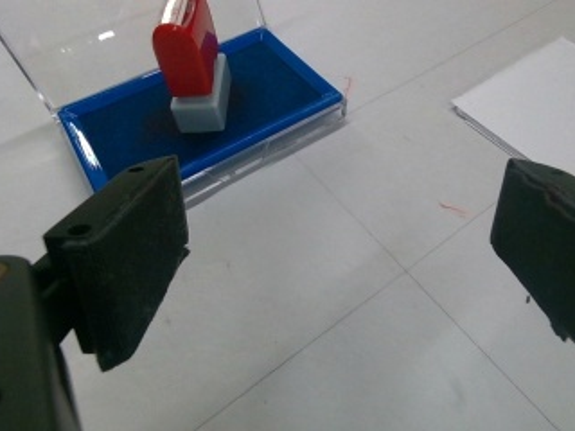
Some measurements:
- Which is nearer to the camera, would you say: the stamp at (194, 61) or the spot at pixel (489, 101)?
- the stamp at (194, 61)
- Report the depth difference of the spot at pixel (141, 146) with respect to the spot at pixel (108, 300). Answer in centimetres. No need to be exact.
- 13 cm
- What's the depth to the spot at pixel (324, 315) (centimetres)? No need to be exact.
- 16 cm
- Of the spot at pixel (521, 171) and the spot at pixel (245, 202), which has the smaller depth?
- the spot at pixel (521, 171)
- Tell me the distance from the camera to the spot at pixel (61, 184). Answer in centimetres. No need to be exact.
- 21 cm
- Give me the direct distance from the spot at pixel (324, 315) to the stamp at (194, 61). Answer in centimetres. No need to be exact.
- 12 cm
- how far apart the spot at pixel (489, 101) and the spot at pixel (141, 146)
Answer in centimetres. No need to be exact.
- 19 cm
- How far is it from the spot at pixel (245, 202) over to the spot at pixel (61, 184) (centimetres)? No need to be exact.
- 10 cm
